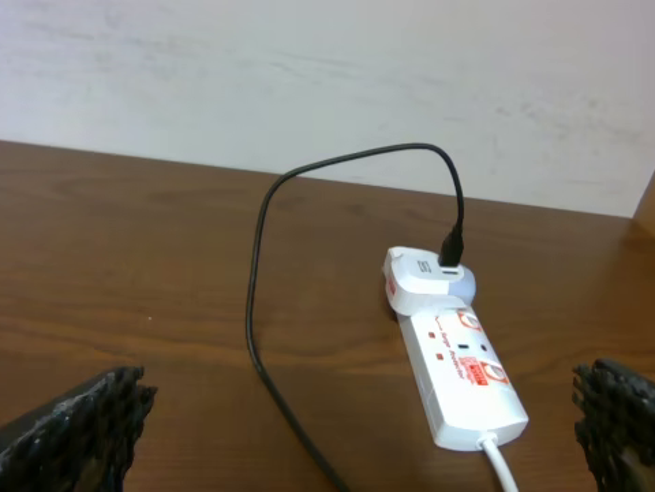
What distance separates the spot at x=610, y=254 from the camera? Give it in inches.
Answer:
It's roughly 20.7 in from the lens.
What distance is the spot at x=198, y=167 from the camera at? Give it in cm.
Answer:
The camera is 59.4 cm from the spot at x=198, y=167.
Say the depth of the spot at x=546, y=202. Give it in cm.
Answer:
Looks like 64.8 cm.
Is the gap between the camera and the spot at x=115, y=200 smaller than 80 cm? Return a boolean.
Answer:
true
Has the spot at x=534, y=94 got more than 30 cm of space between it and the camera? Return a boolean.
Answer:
true
